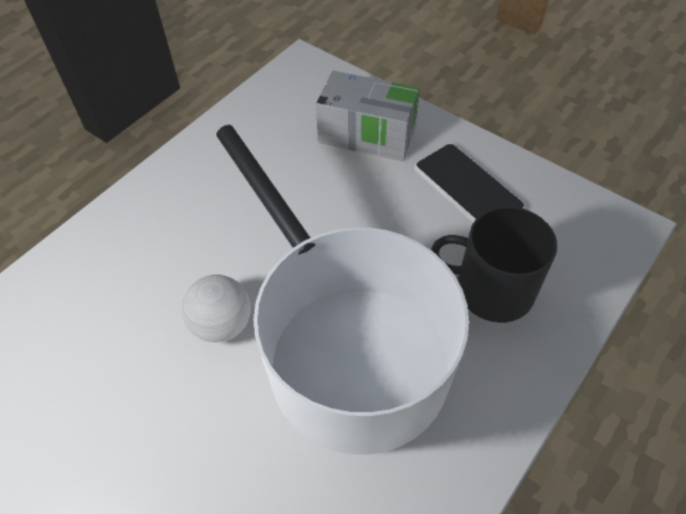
the ball at (215,308) camera range = 65.7 centimeters
distance from camera to the mug at (506,251) = 75.3 centimeters
est. distance the spot at (528,306) to the spot at (614,45) = 204.0 centimeters
camera-to-pot at (353,327) distance = 71.5 centimeters
more distant of the phone at (465,181) / the spot at (528,306) = the phone at (465,181)
direct distance the mug at (506,251)–the ball at (215,308) = 34.2 centimeters
greater camera distance (the spot at (614,45), the spot at (501,200)) = the spot at (614,45)
lens-to-spot at (443,394) distance = 59.8 centimeters
